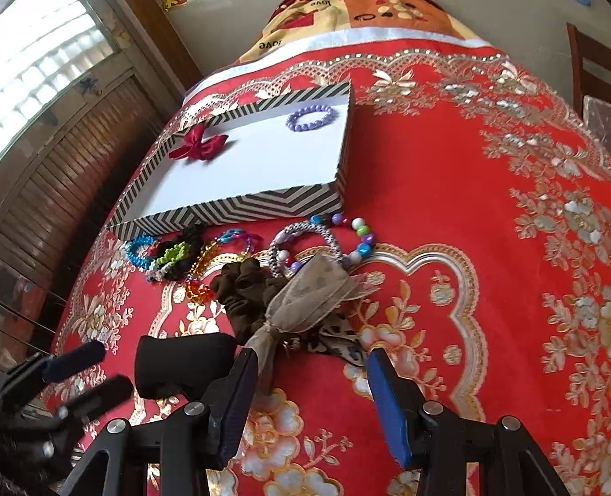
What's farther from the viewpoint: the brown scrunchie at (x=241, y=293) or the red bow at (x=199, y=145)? The red bow.
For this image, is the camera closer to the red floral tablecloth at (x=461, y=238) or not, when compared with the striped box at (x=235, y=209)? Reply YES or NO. YES.
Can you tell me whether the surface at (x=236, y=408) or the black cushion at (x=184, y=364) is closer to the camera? The surface at (x=236, y=408).
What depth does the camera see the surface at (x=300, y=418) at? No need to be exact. Around 15 centimetres.
